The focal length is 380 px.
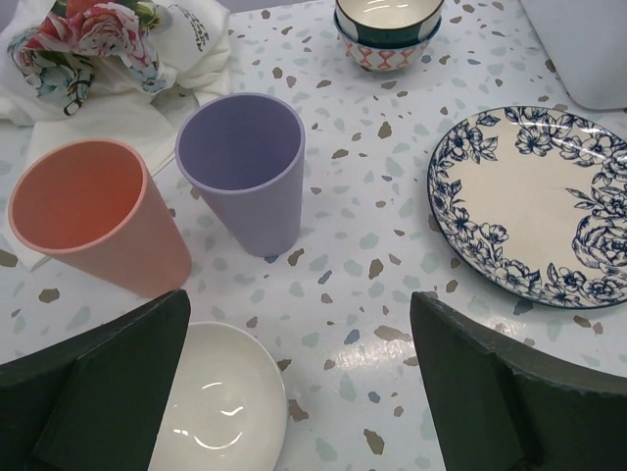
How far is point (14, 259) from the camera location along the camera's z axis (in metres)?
0.361

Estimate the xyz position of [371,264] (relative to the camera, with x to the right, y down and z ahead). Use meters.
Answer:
(0.047, 0.023, 0.346)

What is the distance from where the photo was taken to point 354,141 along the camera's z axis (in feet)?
1.347

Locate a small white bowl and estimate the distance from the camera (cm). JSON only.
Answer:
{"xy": [220, 402], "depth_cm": 29.6}

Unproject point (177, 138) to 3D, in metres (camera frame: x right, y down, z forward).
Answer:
(-0.095, -0.067, 0.254)

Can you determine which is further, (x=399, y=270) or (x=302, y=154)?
(x=399, y=270)

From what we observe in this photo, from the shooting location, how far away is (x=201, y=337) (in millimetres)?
283

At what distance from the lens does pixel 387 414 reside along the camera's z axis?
11.42 inches

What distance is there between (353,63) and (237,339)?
0.361 metres

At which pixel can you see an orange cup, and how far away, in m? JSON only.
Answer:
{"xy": [89, 210], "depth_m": 0.293}

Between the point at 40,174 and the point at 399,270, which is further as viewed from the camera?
the point at 399,270

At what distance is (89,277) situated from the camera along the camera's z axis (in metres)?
0.351

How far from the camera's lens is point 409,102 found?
1.424 ft

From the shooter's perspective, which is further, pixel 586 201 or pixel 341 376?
pixel 586 201

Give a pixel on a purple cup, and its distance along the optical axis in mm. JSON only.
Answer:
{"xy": [246, 172], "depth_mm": 328}

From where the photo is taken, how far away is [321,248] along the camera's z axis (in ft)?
1.165

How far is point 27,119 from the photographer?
1.386ft

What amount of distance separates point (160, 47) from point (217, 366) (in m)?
0.294

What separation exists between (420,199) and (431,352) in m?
0.272

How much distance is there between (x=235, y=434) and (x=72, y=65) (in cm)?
38.1
